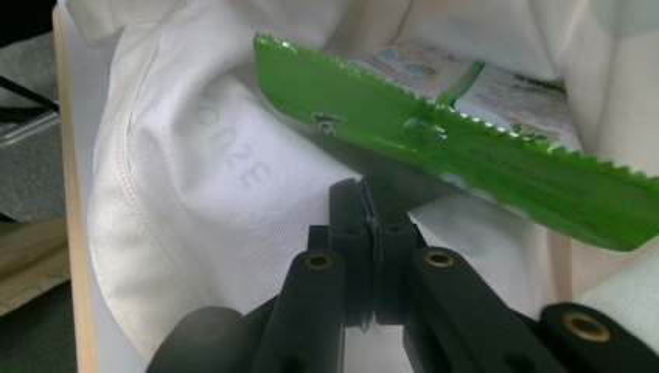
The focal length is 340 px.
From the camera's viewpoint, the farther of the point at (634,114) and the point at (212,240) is the point at (634,114).
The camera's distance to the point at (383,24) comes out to 21.3 centimeters.
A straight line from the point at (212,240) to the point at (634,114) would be 14.3 centimeters long.
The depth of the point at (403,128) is 10.1 centimeters.
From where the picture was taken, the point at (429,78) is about 14.5 centimeters away.
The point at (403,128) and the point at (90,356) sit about 19.6 centimeters from each other.
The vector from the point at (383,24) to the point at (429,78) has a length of 8.9 centimeters.
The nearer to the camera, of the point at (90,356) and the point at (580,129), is the point at (580,129).
